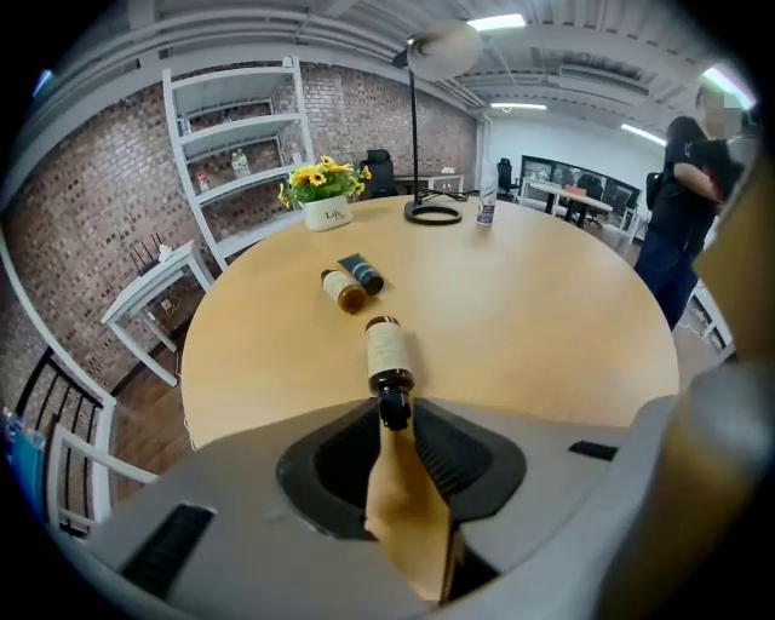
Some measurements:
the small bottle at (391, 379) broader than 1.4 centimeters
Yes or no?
Yes
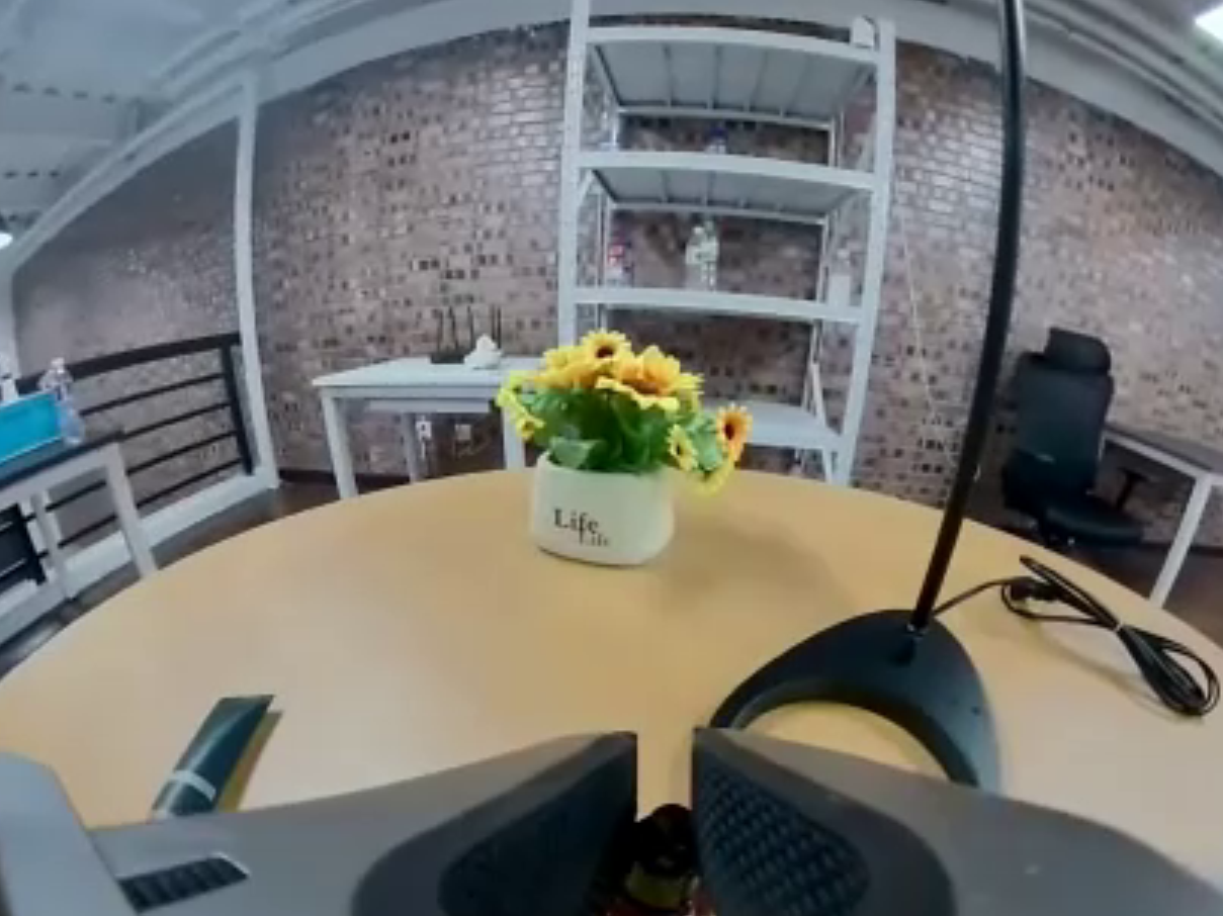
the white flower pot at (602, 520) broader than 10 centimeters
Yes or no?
No
